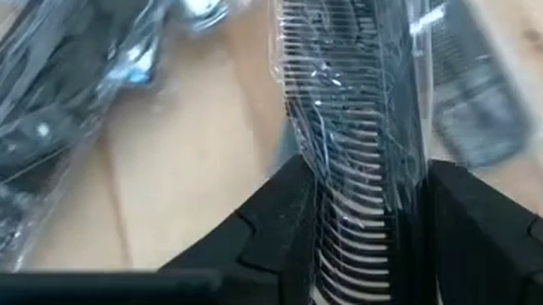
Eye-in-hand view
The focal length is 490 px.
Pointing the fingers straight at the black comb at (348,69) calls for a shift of 0.2in left and 1.0in up.
